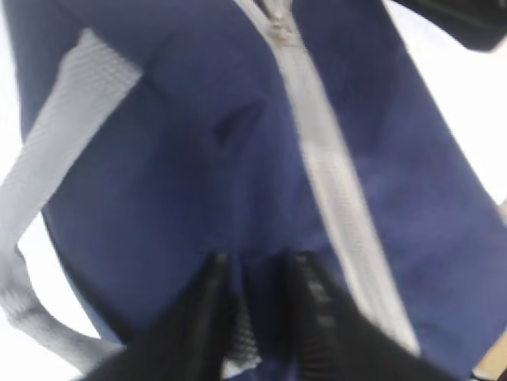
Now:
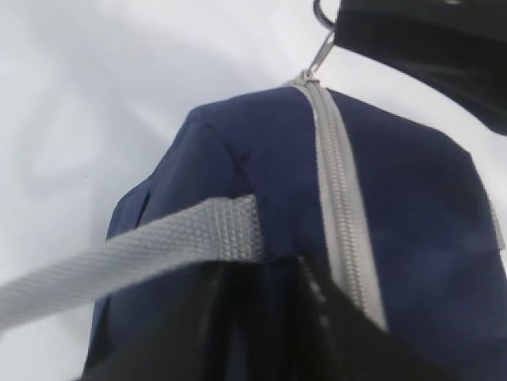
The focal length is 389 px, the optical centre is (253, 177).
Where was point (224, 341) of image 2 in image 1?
on the gripper
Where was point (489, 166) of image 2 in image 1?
[450, 40]
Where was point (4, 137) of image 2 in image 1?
out of view
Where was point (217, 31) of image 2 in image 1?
out of view
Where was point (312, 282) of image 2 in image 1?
on the gripper
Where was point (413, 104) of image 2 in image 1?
out of view
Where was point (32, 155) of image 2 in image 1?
out of view
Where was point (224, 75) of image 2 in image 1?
out of view
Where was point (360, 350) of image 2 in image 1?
on the gripper
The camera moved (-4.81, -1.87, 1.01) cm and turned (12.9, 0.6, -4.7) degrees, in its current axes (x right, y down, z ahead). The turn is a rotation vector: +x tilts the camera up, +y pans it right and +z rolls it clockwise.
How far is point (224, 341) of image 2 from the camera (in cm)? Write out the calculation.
Same point in image 1: it moves with the camera, so can't triangulate
Estimated depth ≈ 9.2 cm
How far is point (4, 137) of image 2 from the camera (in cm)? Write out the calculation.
Same point in image 1: out of view, so can't triangulate
Estimated depth ≈ 28.5 cm
